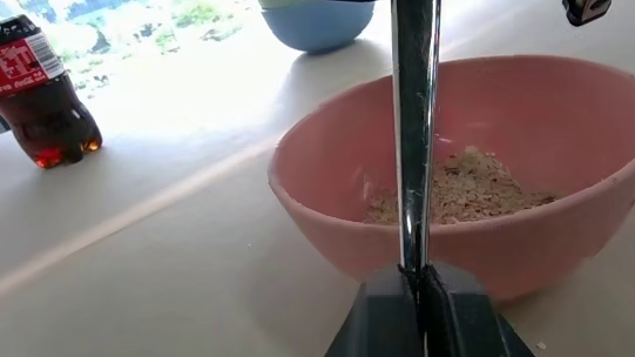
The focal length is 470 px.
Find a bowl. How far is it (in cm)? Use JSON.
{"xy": [312, 26], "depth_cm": 45.9}
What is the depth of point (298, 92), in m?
0.40
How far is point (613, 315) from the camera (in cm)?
14.3
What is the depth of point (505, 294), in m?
0.14
